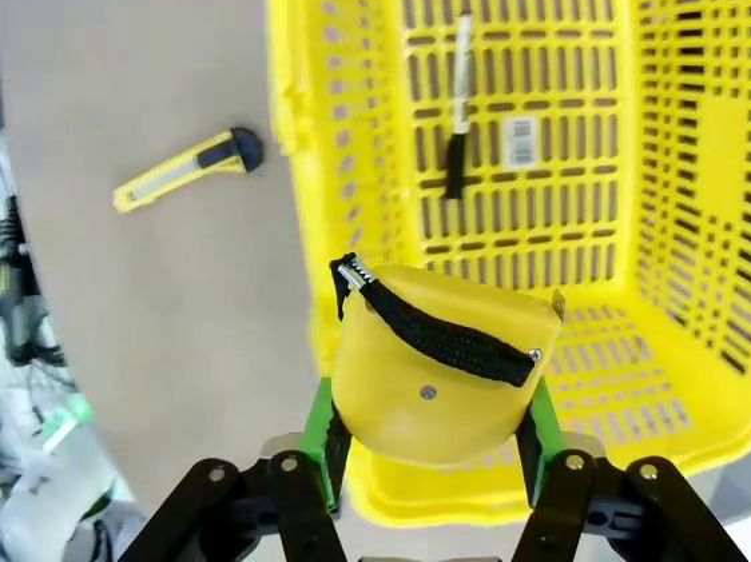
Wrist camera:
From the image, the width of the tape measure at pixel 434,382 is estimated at 5.2 cm.
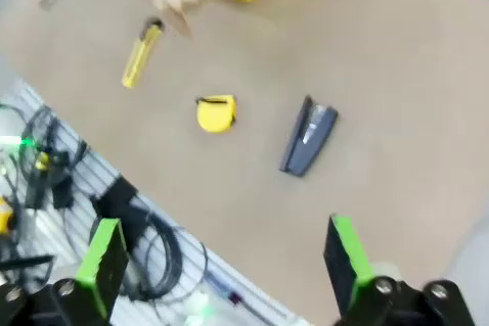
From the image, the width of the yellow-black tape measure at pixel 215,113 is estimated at 6.5 cm.
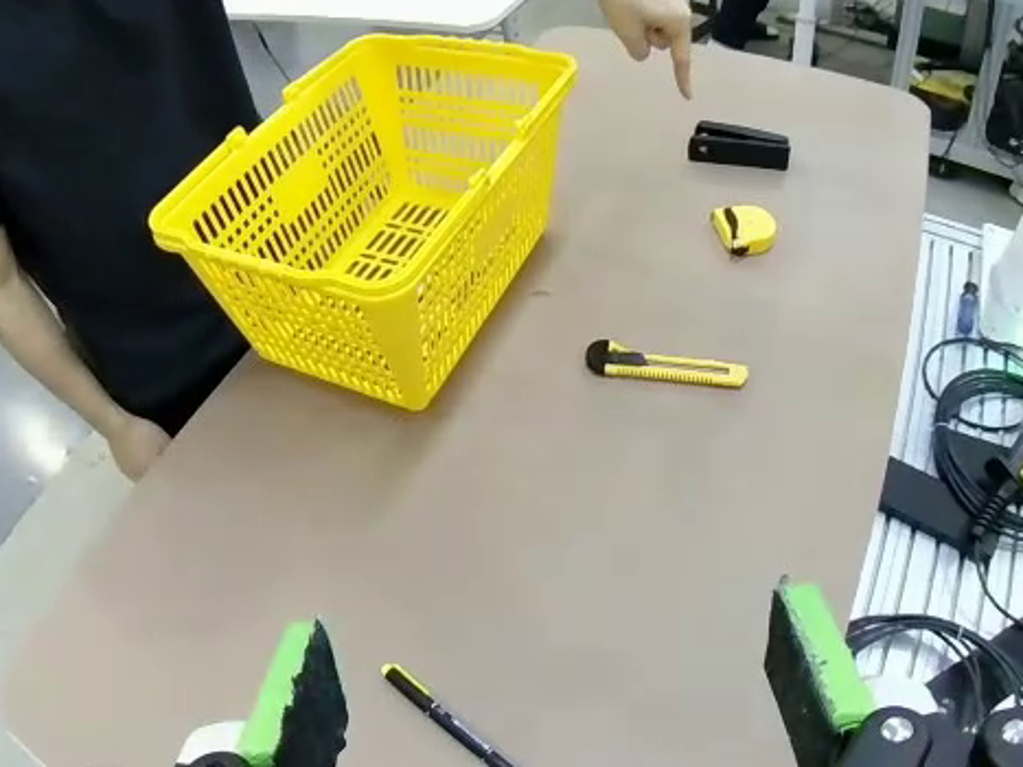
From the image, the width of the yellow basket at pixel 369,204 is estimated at 28.3 cm.
